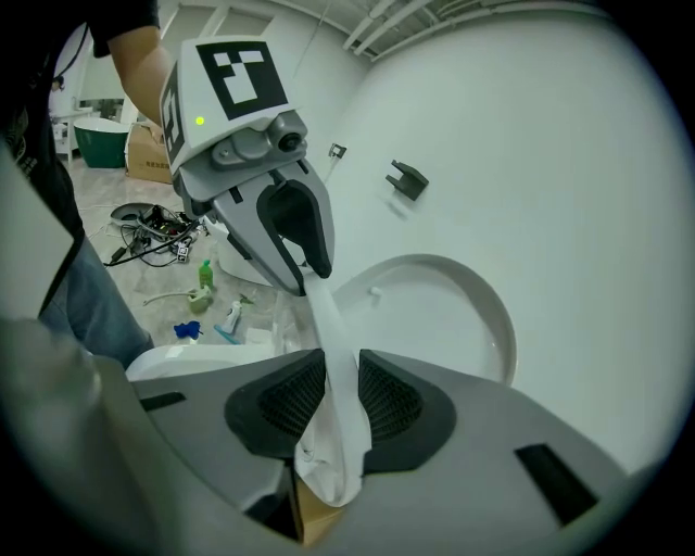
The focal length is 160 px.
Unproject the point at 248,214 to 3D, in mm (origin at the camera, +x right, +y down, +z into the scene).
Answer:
(-65, -40, 99)

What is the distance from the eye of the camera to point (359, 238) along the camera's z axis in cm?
89.9

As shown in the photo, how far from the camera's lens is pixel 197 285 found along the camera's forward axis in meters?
0.88

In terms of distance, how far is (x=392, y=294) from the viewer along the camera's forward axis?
31.7 cm

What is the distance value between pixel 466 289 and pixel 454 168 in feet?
1.71

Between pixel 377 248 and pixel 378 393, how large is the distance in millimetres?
724

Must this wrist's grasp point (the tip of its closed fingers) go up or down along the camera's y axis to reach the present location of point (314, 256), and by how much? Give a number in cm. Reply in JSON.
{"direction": "up", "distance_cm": 6.8}

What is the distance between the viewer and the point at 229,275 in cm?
108.6

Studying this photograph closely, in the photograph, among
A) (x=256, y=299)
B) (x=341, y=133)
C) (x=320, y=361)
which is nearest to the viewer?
(x=320, y=361)

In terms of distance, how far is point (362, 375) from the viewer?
0.10 meters

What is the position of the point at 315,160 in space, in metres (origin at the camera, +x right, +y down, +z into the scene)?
(-0.433, -1.718, 2.199)

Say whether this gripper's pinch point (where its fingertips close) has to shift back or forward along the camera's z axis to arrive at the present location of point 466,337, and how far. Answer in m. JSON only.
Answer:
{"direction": "forward", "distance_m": 0.095}

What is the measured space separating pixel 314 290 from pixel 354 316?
0.25m

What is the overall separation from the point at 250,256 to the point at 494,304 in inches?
11.26

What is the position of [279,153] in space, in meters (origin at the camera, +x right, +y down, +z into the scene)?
(-0.049, -0.091, 0.104)

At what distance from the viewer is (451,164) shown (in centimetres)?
48.1

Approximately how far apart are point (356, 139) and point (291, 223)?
156.0 centimetres

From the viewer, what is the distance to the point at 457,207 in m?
0.45

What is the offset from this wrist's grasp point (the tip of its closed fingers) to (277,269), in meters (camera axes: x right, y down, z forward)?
(-0.042, -0.055, 0.009)

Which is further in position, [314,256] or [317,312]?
[314,256]

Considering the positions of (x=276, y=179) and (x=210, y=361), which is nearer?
(x=276, y=179)

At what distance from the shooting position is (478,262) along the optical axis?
38.0cm

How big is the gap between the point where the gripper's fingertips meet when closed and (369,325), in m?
0.24

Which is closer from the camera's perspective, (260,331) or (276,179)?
(276,179)

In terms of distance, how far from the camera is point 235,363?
0.41 m

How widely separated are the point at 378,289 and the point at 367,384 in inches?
10.24

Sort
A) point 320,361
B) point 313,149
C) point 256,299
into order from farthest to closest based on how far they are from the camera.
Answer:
point 313,149, point 256,299, point 320,361
